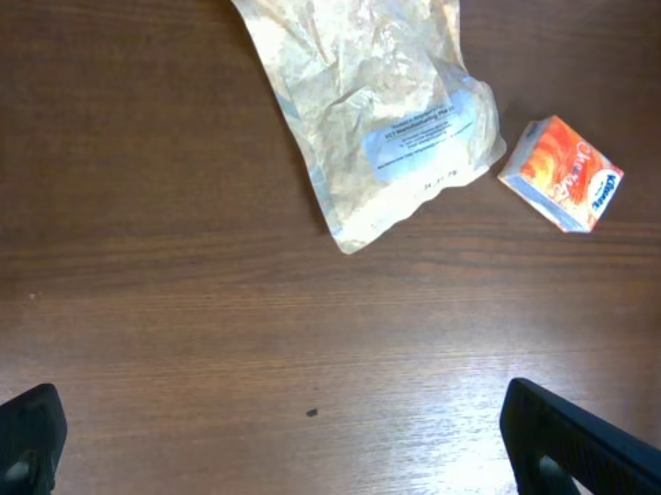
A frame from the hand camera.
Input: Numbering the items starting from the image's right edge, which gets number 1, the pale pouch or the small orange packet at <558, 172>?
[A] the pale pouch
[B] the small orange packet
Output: [B] the small orange packet
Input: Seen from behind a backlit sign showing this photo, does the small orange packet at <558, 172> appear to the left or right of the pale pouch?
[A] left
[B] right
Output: [A] left
